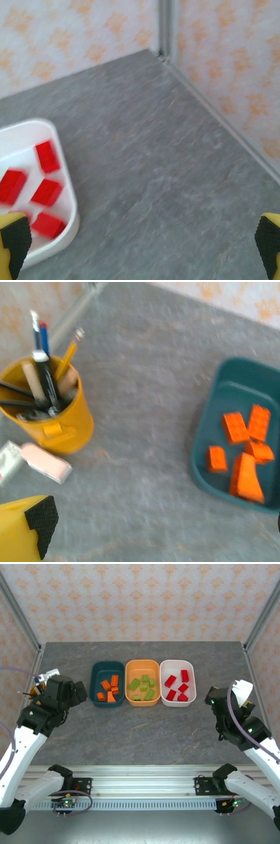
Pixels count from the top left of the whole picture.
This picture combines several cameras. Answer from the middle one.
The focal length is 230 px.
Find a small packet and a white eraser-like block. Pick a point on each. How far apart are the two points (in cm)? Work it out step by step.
Small packet: pixel (2, 463), depth ≈ 31.7 cm
White eraser-like block: pixel (46, 463), depth ≈ 30.8 cm
Difference in the image plane ≈ 6.6 cm
Depth difference = 31.7 - 30.8 = 0.9 cm
Total distance = √(difference in the image plane² + depth difference²) = √(6.6² + 0.9²) = 6.7 cm
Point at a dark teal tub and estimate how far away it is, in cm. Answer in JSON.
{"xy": [206, 457], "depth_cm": 36.9}
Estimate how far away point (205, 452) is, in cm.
37.5
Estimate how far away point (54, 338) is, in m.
0.46
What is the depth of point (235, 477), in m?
0.35
